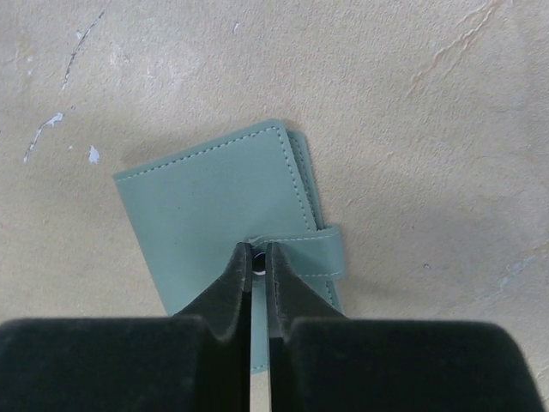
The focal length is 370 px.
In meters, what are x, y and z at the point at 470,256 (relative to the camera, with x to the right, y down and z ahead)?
(0.083, 0.021, 0.159)

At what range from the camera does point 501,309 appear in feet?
0.541

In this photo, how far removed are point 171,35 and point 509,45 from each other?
0.407 feet

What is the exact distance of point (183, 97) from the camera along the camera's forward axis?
15.0 centimetres

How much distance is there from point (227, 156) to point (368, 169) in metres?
0.057

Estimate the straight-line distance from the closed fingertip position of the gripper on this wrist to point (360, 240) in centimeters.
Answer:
4.5

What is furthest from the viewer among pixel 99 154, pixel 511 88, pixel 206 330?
pixel 99 154

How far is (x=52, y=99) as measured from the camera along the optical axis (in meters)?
0.155

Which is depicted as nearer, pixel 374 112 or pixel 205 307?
pixel 205 307

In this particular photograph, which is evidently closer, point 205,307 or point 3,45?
point 205,307

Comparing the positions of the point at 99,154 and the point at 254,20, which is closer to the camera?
the point at 254,20

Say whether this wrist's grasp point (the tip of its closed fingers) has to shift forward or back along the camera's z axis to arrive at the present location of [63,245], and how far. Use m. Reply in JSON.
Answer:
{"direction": "forward", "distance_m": 0.026}

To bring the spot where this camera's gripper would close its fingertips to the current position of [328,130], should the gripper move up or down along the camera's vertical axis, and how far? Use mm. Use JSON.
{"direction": "up", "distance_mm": 48}

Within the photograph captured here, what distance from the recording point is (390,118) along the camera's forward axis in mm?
146

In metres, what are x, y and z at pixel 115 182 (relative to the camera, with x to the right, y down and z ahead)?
(-0.070, -0.010, 0.162)

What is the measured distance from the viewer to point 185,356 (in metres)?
0.032

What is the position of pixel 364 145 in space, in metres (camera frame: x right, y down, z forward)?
(0.035, -0.024, 0.149)

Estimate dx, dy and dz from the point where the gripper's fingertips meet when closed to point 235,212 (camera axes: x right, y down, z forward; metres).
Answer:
(-0.011, -0.015, 0.009)

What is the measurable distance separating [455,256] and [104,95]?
16.2 cm

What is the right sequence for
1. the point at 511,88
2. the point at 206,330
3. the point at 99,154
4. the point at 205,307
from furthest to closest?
the point at 99,154 > the point at 511,88 > the point at 205,307 > the point at 206,330

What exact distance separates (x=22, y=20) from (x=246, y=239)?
0.416 feet

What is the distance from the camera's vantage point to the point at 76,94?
0.153 meters

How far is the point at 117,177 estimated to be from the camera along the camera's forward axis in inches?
6.31

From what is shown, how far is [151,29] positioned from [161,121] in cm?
3.5

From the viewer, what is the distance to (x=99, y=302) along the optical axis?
0.183 meters

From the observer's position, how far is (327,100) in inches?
5.74
